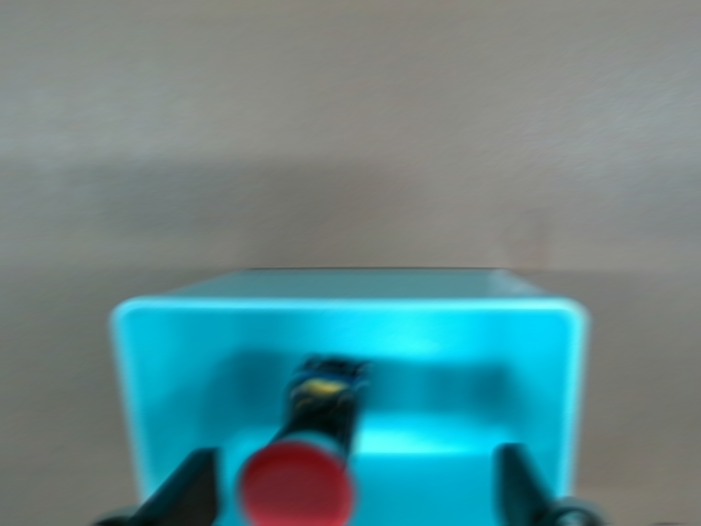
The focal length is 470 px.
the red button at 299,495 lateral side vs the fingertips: left
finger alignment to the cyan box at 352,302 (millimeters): left 2, up 56
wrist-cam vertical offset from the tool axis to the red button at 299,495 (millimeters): down 7
